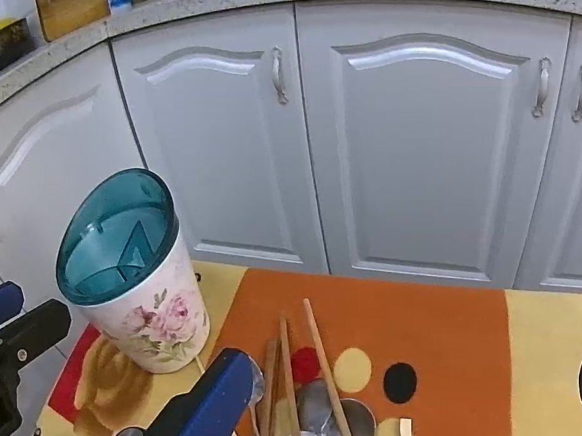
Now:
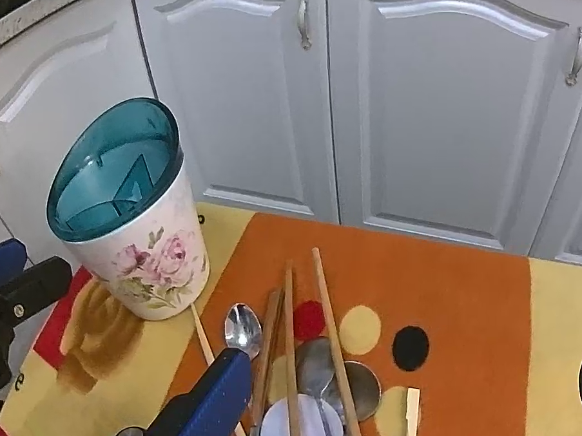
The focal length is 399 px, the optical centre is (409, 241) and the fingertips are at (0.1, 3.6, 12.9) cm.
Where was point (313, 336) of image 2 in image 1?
[310, 379]
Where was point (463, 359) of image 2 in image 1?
[449, 389]
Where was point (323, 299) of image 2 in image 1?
[317, 344]
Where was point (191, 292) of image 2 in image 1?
[195, 346]
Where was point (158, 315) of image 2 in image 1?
[166, 368]
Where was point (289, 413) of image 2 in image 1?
out of view
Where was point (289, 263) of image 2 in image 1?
[283, 314]
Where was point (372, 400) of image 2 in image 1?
[369, 432]
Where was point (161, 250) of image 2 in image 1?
[166, 309]
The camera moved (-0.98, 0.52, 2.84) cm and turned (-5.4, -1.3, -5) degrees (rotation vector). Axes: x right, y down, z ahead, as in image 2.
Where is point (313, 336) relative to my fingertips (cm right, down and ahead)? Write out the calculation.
In image 1: (310, 379)
Lens distortion: small
Without the rotation = (310, 379) rotated by (5.4, 1.3, 5) degrees = (312, 329)
Shift in y = 329 - 336 = -7 px, too small to triangulate
Depth by eye: about 28.5 cm
Right of the camera: about -7.1 cm
Down from the camera: about 7.1 cm
From the fingertips = (right, down, depth) - fingertips = (-7.1, 7.1, 28.5) - (0.1, 3.6, 12.9) = (-7.2, 3.5, 15.6) cm
Between the fingers? no
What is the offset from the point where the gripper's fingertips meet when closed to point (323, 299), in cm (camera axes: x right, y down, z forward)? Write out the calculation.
In image 1: (317, 344)
Lens distortion: small
Without the rotation = (317, 344) rotated by (5.4, 1.3, 5) degrees = (321, 297)
Shift in x = 321 - 323 = -2 px, too small to triangulate
Depth by eye: about 28.7 cm
Right of the camera = (x - centre x) * depth / focal length = (323 - 409) * 28.7 / 399 = -6.2 cm
Down from the camera = (y - centre y) * depth / focal length = (299 - 241) * 28.7 / 399 = 4.2 cm
From the fingertips = (right, down, depth) - fingertips = (-6.2, 4.2, 28.7) - (0.1, 3.6, 12.9) = (-6.3, 0.6, 15.8) cm
Between the fingers? no
